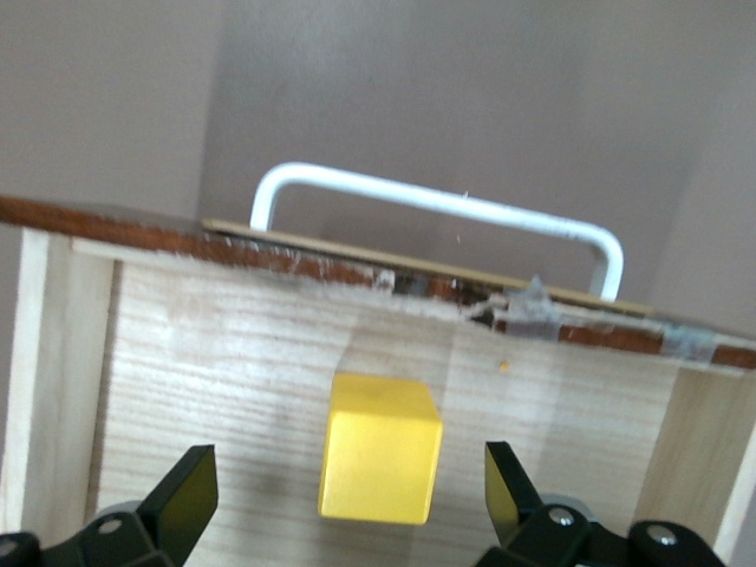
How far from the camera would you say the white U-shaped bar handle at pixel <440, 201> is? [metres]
0.196m

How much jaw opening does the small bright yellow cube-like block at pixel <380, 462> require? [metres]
0.045m

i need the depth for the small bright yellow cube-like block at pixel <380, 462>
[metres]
0.181m

